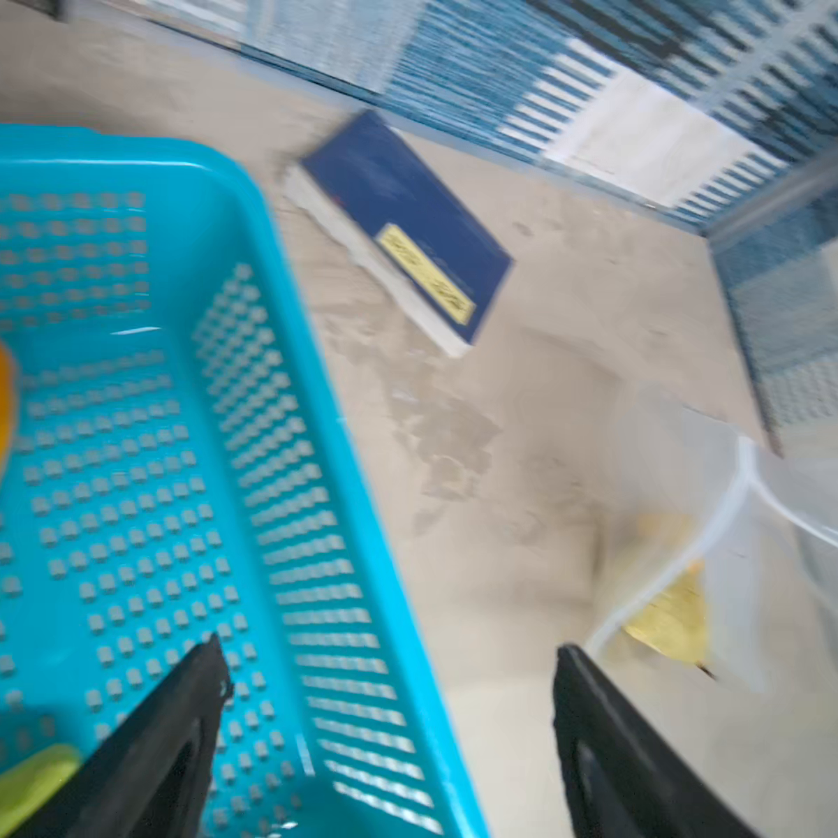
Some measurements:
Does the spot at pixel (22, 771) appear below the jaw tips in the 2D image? yes
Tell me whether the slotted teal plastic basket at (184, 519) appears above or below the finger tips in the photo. above
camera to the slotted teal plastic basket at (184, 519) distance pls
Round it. 26 cm
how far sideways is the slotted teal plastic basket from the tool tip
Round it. left 11 cm
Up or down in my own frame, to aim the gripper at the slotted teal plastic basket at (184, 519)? down
